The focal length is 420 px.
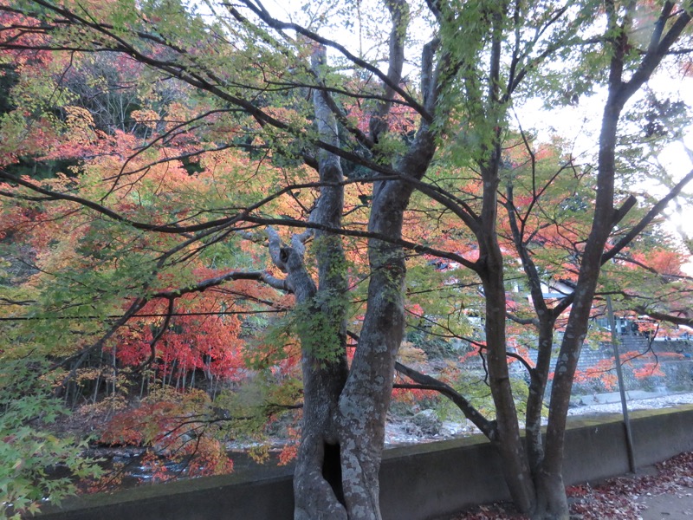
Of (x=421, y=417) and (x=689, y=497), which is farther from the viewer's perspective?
(x=421, y=417)

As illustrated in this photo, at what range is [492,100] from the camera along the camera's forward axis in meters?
3.29

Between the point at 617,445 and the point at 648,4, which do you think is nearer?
the point at 648,4

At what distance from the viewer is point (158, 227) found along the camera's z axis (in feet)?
11.3

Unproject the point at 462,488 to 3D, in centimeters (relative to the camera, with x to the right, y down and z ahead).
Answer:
(135, 267, 492)

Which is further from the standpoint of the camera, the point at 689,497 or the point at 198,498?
the point at 689,497

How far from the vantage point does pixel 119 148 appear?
29.2ft

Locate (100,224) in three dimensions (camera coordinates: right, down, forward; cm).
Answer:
(-217, -31, 370)

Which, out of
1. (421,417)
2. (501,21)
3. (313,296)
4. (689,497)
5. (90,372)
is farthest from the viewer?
(421,417)

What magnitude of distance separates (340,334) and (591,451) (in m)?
4.27

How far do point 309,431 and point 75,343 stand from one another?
3289 millimetres

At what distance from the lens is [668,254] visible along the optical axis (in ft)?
28.1

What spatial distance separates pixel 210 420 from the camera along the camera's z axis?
5293 millimetres

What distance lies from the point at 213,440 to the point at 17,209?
4.19 meters

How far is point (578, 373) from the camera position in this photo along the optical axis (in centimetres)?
873

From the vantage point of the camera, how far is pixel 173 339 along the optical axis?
27.0 feet

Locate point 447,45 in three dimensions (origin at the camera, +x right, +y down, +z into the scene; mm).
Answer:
(772, -1640, 3215)

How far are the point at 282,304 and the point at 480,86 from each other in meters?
4.15

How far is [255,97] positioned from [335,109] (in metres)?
1.08

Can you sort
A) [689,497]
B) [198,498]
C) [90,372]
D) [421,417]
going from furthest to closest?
[421,417] > [90,372] > [689,497] > [198,498]

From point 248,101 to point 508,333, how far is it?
711 cm

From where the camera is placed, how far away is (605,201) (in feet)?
13.6

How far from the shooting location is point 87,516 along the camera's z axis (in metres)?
3.44
